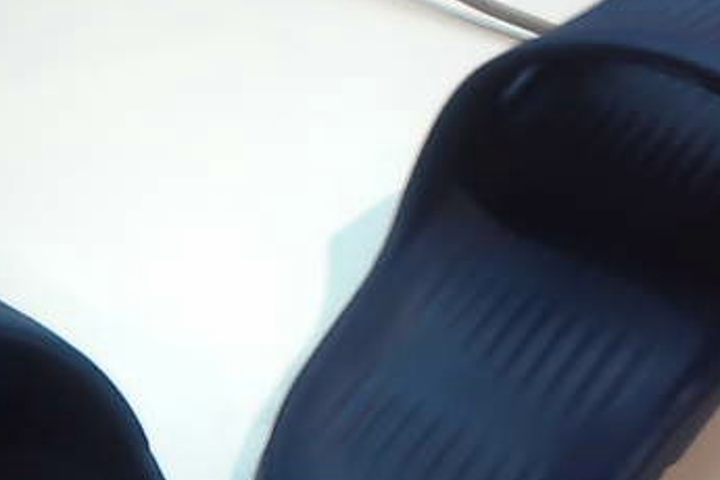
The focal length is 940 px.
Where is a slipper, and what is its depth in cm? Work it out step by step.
Pixel: (531, 395)
Edges: (415, 169), (717, 403)
Apparent span = sqrt((717 - 415)^2 + (403 - 169)^2) = 382 px
True span: about 10.5 cm
Distance from the camera = focal length * true span / apparent span = 940 * 10.5 / 382 = 25.8 cm
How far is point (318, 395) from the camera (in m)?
0.263
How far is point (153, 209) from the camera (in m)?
0.333
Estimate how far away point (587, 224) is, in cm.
29.3
